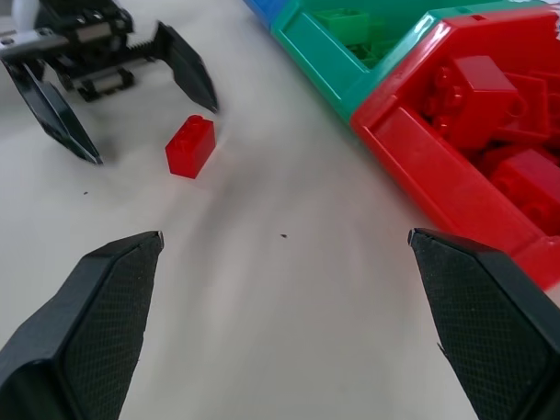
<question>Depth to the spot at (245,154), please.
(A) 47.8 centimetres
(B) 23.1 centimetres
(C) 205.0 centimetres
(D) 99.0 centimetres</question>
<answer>B</answer>
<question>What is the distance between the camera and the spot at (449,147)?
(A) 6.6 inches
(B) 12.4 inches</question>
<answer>A</answer>
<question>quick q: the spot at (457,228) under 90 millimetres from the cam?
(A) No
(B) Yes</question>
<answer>A</answer>
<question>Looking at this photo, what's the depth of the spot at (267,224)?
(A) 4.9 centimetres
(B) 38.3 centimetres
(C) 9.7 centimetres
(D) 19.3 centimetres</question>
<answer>D</answer>
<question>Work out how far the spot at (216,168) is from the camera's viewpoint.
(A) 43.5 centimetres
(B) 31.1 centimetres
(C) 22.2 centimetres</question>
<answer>C</answer>
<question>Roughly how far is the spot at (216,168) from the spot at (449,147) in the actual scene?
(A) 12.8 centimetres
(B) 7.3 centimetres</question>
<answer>A</answer>
